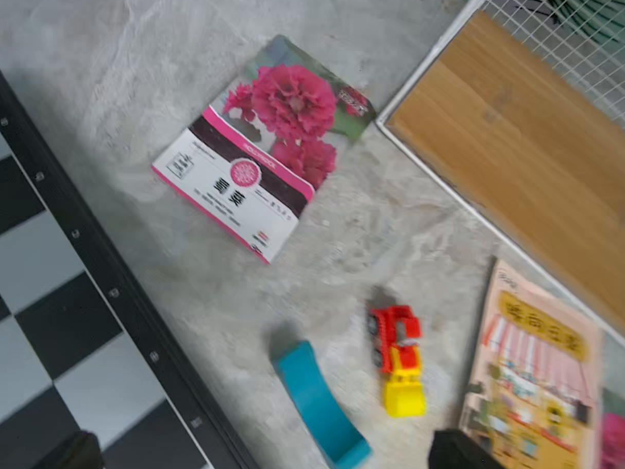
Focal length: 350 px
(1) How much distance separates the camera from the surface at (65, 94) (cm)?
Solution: 24.7
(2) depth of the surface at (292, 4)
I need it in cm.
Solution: 34.7
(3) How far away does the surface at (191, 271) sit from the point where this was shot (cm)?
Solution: 23.8
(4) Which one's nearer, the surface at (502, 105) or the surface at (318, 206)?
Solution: surface at (318, 206)
